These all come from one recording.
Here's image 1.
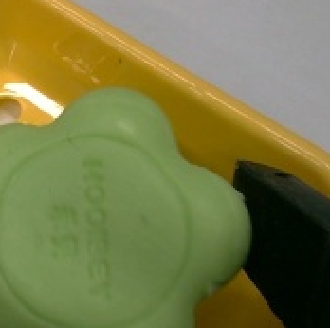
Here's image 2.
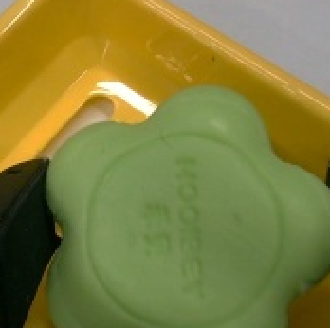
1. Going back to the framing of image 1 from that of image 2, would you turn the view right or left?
right
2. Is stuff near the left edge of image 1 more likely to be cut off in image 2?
no
